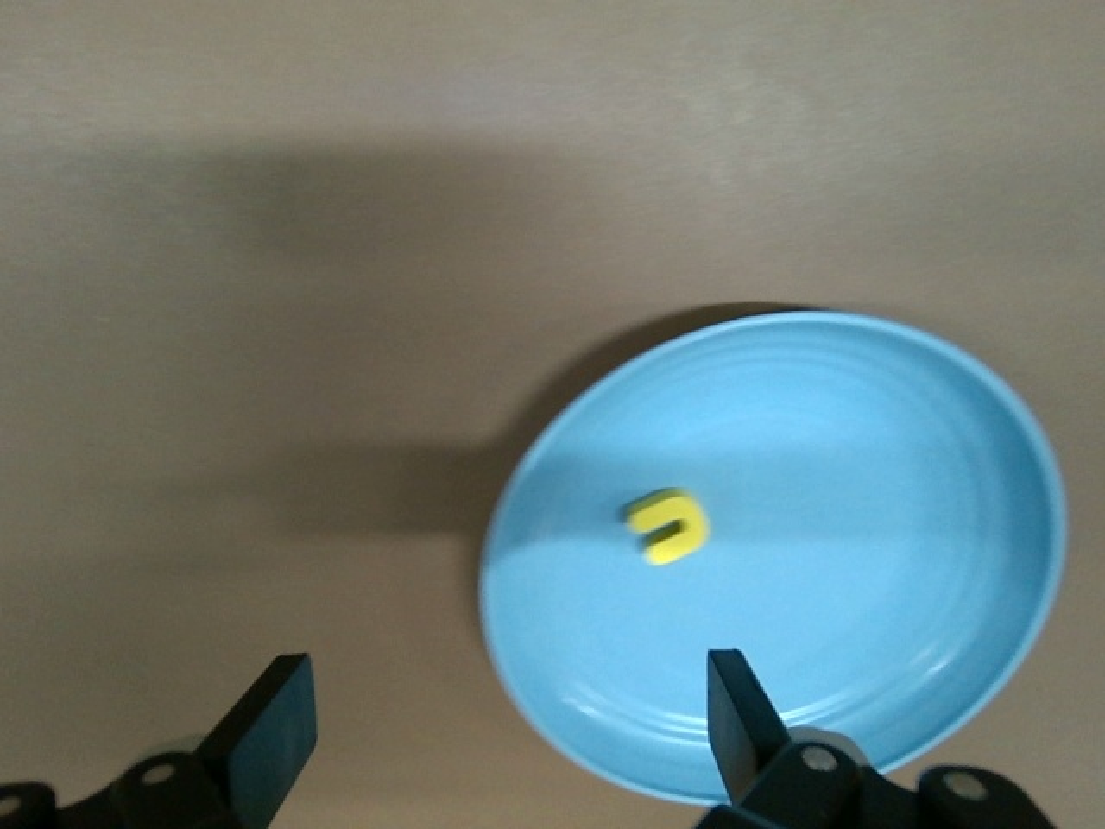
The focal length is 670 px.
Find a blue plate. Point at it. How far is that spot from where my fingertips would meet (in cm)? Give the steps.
Where the fingertips would meet: pixel (512, 660), depth ≈ 16.4 cm
Blue plate: pixel (872, 482), depth ≈ 23.6 cm
Forward = object depth - fingertip depth = 23.6 - 16.4 = 7.2 cm
Right of the fingertips ≈ 12.3 cm
Down from the fingertips ≈ -3.7 cm
Total distance = √(forward² + right² + down²) = √(7.2² + 12.3² + (-3.7)²) = 14.7 cm
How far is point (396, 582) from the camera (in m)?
0.252
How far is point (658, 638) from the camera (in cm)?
25.7
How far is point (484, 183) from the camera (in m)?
0.203
